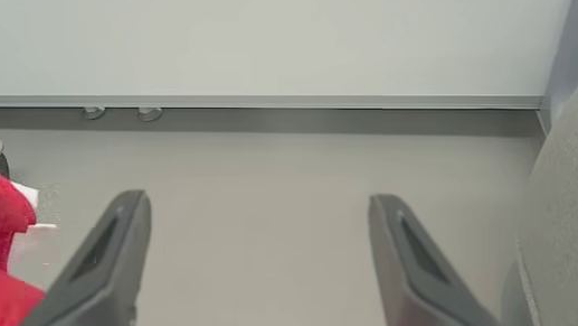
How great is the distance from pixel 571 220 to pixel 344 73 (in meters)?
0.39

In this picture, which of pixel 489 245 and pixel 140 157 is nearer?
pixel 489 245

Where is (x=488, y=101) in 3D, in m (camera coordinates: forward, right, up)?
(0.730, 0.254, 0.079)

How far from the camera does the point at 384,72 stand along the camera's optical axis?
715mm

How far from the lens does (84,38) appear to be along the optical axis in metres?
0.72

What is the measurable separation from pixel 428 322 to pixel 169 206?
0.66 m

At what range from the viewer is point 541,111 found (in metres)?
0.73

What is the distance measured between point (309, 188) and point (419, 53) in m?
0.22

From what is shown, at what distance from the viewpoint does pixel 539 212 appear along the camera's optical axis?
44.4cm

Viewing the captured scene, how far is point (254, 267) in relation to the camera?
63.8 centimetres

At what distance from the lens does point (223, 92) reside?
2.479 ft

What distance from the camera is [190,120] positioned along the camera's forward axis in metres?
0.86

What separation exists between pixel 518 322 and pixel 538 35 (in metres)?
0.33

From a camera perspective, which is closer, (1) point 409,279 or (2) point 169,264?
(1) point 409,279

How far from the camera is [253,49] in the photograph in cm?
70.7

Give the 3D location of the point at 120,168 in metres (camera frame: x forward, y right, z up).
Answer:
(0.779, -0.245, -0.008)

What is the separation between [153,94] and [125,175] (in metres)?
0.12

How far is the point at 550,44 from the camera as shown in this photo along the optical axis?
0.67 m

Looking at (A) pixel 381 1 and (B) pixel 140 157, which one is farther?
(B) pixel 140 157

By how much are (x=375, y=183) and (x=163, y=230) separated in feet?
0.92

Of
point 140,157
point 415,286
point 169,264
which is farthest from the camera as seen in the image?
point 140,157

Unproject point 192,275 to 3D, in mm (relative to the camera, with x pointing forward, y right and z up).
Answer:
(634, -113, -131)

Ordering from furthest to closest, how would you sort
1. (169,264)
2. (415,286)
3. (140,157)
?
(140,157) → (169,264) → (415,286)
